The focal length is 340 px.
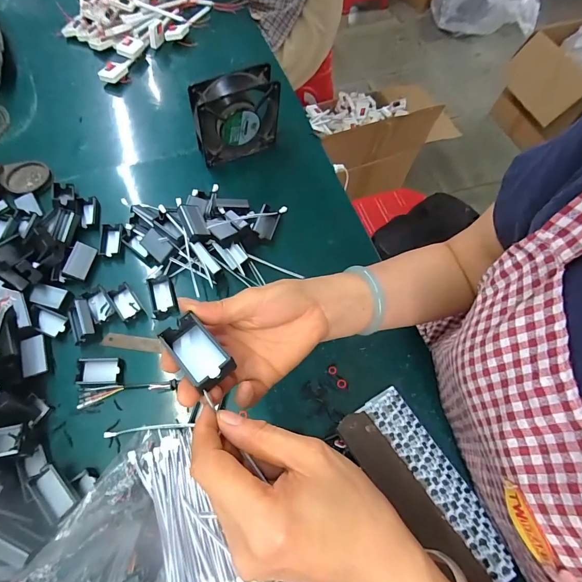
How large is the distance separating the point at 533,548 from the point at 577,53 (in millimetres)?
1729

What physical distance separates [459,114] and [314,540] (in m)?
1.95

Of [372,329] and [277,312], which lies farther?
[372,329]

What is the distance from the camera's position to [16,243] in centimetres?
41.7

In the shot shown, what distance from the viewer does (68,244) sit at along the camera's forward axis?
45.1 centimetres

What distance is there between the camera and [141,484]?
13.07 inches

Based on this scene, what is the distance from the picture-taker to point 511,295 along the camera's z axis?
0.25 meters

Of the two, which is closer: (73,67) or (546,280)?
(546,280)

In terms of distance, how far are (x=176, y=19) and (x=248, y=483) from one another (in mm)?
903

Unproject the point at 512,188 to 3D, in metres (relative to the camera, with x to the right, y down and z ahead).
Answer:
(0.177, -0.083, 0.310)

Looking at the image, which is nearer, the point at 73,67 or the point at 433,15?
the point at 73,67

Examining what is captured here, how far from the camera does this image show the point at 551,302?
0.721ft

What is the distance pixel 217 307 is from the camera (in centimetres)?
24.6

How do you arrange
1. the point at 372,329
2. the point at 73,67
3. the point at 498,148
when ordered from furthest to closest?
the point at 498,148 > the point at 73,67 > the point at 372,329

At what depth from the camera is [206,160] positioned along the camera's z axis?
0.54m

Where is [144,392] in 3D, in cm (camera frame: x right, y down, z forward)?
(-17.9, 12.3, 39.0)

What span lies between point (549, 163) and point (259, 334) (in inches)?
9.54

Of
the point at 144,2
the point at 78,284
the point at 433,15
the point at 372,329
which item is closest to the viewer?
the point at 372,329

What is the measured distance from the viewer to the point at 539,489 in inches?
8.09

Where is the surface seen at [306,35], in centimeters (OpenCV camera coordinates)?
(3.0, -71.1, 99.8)

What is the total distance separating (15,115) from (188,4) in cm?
44.4

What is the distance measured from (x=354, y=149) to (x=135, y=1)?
2.008 ft

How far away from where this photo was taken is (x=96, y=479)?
1.098 ft
